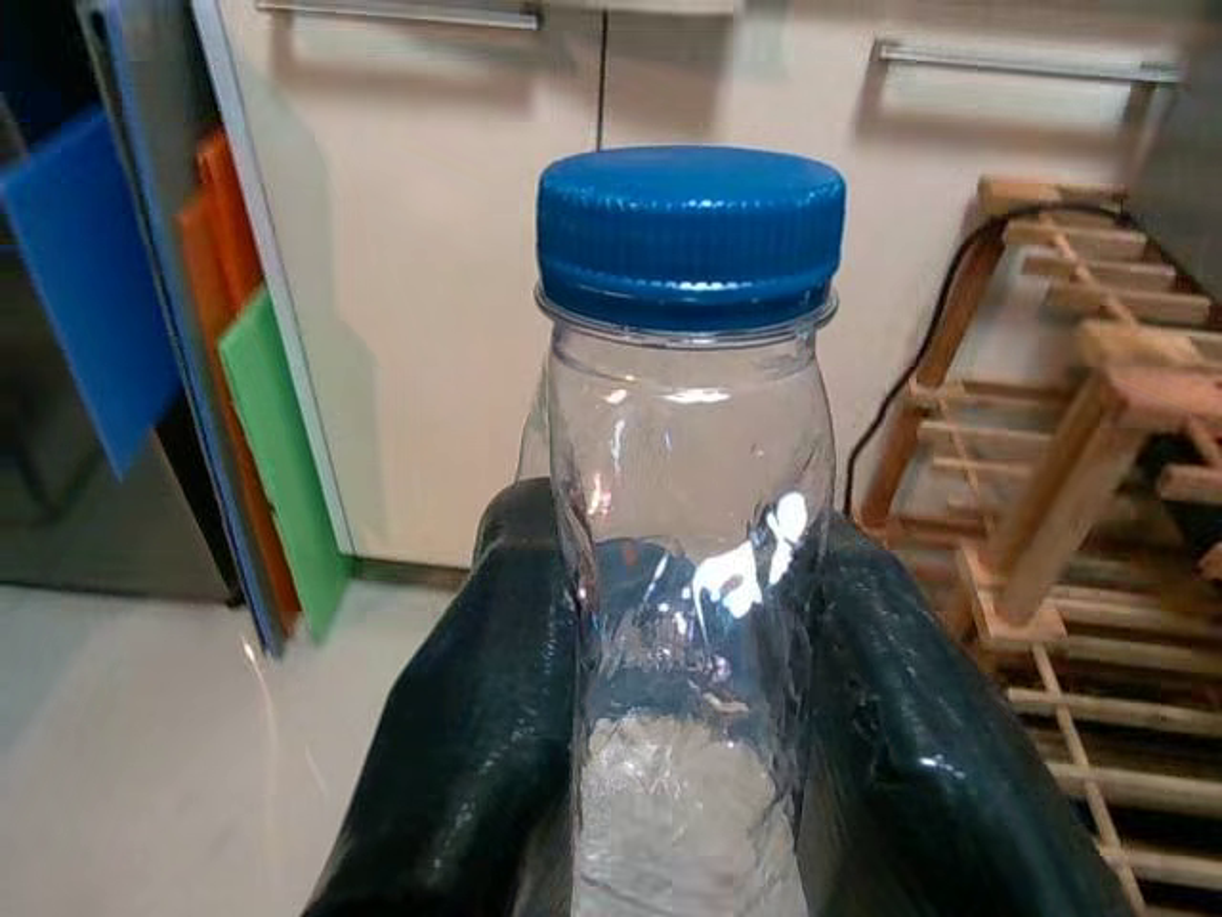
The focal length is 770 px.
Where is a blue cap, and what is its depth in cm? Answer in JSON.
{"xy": [659, 237], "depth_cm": 6.1}
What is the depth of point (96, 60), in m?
0.477
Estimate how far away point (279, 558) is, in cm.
83.8
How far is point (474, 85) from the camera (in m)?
0.538
